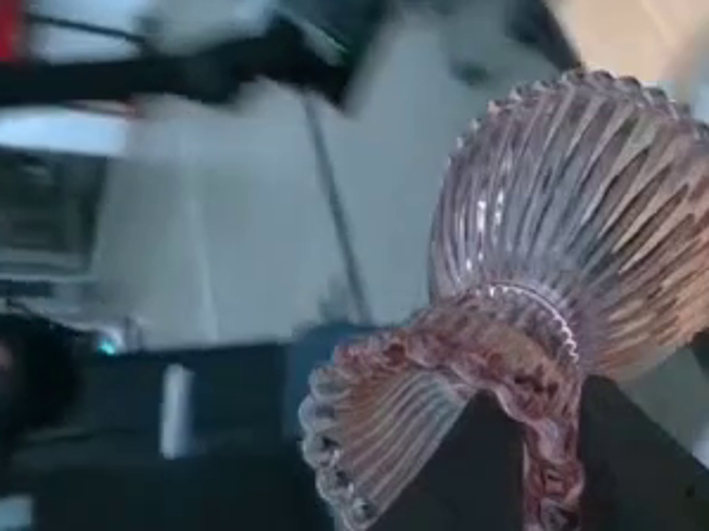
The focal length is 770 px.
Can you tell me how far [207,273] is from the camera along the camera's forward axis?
14.810ft

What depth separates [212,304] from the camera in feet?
14.391

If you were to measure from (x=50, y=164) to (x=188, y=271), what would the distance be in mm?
1859

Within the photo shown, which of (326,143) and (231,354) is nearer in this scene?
(231,354)

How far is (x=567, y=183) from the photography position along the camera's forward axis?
0.433 feet

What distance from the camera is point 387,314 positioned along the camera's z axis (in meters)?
2.541

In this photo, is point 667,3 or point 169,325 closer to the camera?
point 667,3

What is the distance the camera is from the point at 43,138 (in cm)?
591.5

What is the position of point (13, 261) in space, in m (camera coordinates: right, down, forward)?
(-2.481, -0.020, 6.034)

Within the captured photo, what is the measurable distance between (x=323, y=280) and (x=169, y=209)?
8.617ft

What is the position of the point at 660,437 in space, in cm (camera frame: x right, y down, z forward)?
(3.4, 1.9, 8.1)

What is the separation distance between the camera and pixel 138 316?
591.8 centimetres

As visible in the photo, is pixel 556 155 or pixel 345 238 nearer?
pixel 556 155

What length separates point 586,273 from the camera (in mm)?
125

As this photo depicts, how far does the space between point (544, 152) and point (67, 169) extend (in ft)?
20.898

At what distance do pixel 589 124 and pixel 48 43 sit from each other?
230.33 inches

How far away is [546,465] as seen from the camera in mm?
84

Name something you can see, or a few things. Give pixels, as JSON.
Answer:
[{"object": "ribbed pink glass holder", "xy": [553, 280]}]
